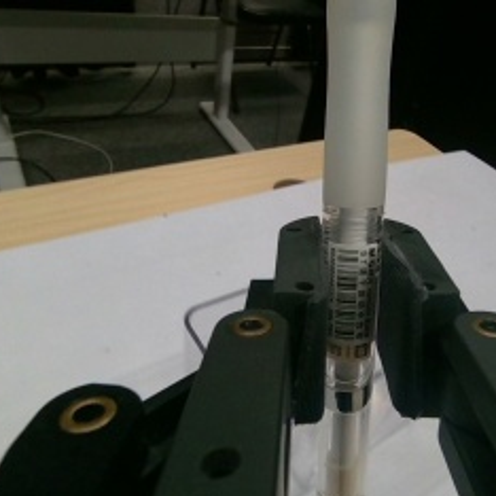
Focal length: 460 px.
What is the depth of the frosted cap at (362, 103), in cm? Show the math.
True size ≈ 1.1 cm
Endpoints: (327, 103), (386, 104)
Apparent size = √((386 - 327)² + (104 - 103)²) = 59 px
Distance = focal length × true size / apparent size = 460 × 1.1 / 59 = 8.6 cm
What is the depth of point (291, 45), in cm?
234.5
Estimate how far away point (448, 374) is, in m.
0.081
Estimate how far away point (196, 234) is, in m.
0.365
